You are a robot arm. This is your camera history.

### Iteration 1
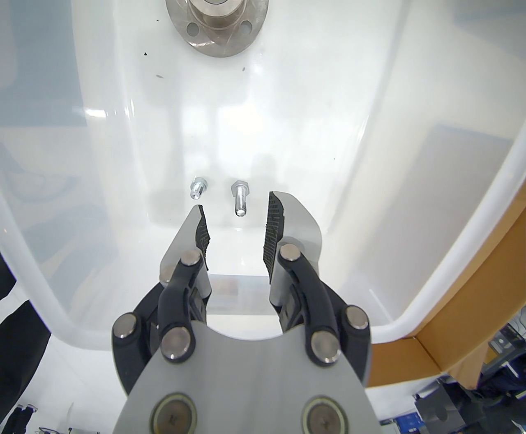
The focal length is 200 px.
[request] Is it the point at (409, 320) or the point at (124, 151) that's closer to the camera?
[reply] It's the point at (409, 320).

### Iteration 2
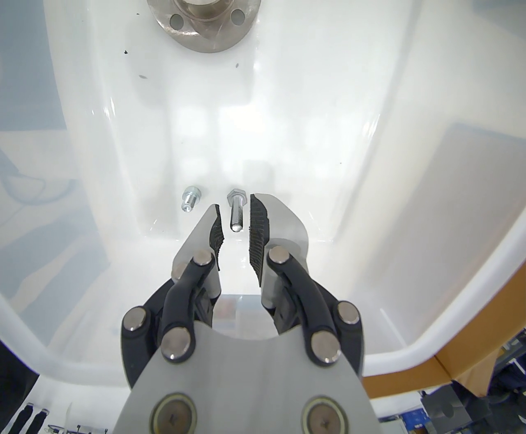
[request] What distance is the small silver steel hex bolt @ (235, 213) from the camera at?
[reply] I'd estimate 127 millimeters.

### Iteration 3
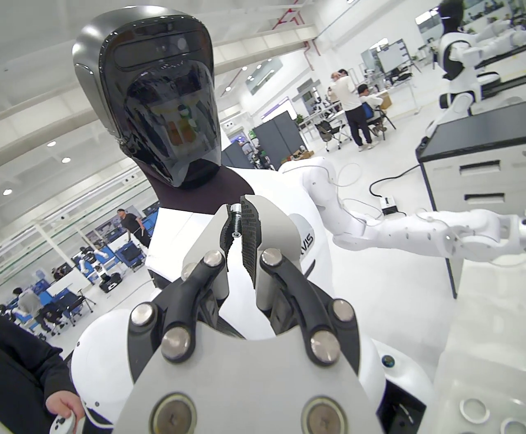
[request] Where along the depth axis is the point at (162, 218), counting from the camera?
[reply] Close to 328 millimeters.
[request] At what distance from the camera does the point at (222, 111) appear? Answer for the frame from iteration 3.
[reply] The depth is 6164 millimeters.
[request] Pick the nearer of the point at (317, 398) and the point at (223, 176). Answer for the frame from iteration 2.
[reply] The point at (317, 398) is closest.

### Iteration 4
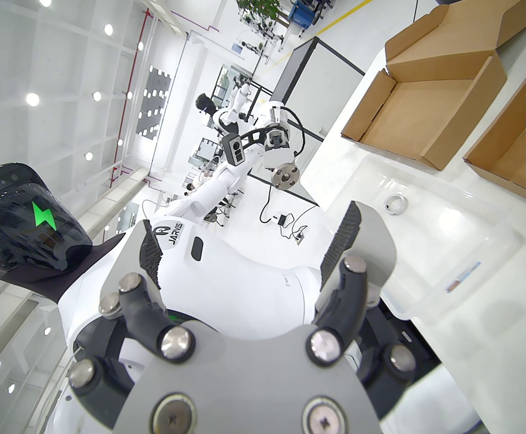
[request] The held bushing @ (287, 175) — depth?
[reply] Roughly 373 millimeters.
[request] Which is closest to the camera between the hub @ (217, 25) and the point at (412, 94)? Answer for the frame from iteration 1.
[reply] Closer: the hub @ (217, 25)
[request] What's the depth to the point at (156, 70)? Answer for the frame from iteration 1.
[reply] Roughly 121 millimeters.
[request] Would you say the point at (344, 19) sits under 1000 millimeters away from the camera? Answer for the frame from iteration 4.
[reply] No.
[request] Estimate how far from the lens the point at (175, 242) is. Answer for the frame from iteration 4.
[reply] Looks like 370 millimeters.
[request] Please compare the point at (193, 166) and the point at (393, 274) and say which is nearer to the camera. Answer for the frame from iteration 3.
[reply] The point at (193, 166) is nearer the lens.
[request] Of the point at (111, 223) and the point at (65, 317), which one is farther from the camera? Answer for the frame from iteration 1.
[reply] The point at (111, 223) sits farther back.
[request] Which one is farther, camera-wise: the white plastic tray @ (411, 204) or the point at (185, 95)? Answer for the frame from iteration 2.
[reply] The white plastic tray @ (411, 204) is the more distant one.
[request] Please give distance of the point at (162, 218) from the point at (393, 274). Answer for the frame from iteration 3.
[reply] They're about 1618 millimeters apart.
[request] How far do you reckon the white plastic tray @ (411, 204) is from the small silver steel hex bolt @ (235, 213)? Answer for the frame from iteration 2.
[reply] Roughly 151 millimeters in a straight line.
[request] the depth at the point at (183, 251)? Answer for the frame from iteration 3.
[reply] About 284 millimeters.
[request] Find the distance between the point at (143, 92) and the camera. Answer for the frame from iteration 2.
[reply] That's 112 millimeters.
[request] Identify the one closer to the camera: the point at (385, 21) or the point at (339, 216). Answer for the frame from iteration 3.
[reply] the point at (339, 216)
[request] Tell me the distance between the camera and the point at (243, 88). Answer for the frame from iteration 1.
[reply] Its depth is about 130 millimeters.
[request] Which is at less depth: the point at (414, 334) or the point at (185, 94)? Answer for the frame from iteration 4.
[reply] The point at (414, 334) is the nearer one.
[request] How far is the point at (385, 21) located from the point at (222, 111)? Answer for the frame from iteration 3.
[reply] Just about 4898 millimeters.
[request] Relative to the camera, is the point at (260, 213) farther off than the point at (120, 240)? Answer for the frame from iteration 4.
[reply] Yes.
